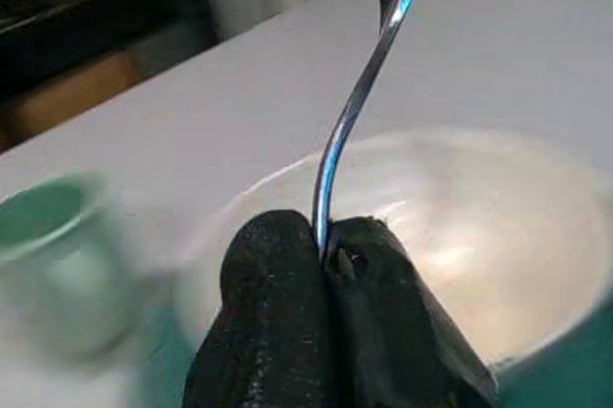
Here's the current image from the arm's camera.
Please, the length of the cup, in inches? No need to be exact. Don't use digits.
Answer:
four inches
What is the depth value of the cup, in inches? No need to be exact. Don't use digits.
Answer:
eleven inches
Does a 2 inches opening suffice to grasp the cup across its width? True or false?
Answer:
false
